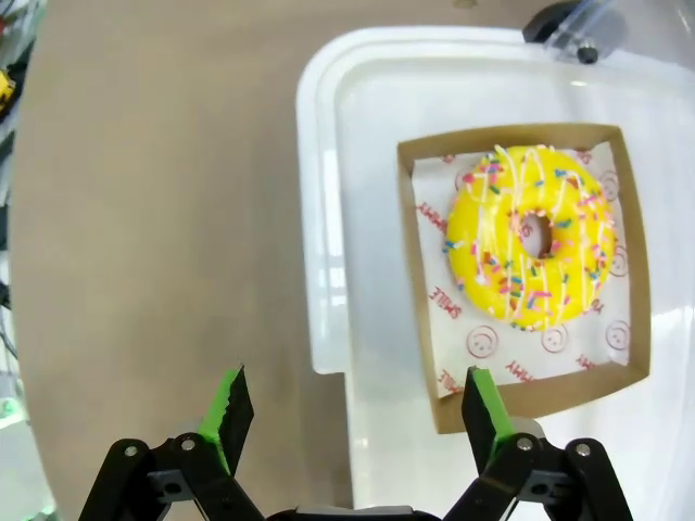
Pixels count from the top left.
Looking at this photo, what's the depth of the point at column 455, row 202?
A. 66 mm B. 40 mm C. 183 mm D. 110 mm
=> C
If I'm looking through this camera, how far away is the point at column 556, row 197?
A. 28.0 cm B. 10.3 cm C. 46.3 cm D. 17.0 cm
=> D
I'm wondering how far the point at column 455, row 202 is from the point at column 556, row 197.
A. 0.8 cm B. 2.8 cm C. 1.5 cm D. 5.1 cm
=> D
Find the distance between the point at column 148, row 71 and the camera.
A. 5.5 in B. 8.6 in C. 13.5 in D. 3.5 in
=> B
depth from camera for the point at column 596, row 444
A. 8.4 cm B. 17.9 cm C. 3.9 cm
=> A
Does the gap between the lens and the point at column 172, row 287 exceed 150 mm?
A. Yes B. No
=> A
